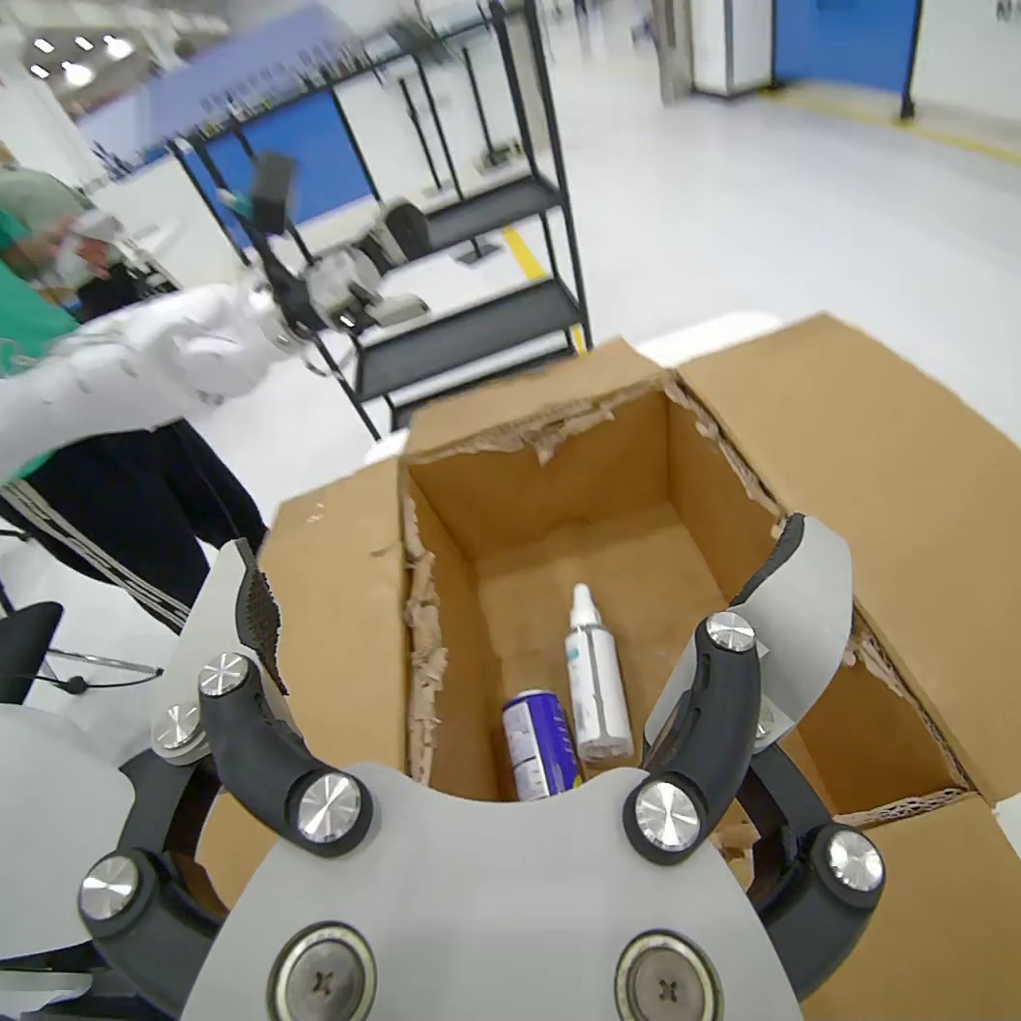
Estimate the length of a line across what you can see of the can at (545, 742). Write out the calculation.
Physical size: about 4.4 cm
Edge pixels: (508, 750), (570, 737)
Apparent size = sqrt((570 - 508)^2 + (750 - 737)^2) = 63 px
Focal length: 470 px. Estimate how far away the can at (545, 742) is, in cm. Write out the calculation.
Distance from the camera = focal length * physical size / apparent size = 470 * 4.4 / 63 = 32.8 cm
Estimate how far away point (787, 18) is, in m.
2.764
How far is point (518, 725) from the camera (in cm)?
33.1
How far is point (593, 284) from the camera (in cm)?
212.8
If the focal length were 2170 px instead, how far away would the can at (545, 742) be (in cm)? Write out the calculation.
Distance from the camera = focal length * physical size / apparent size = 2170 * 4.4 / 63 = 151.6 cm
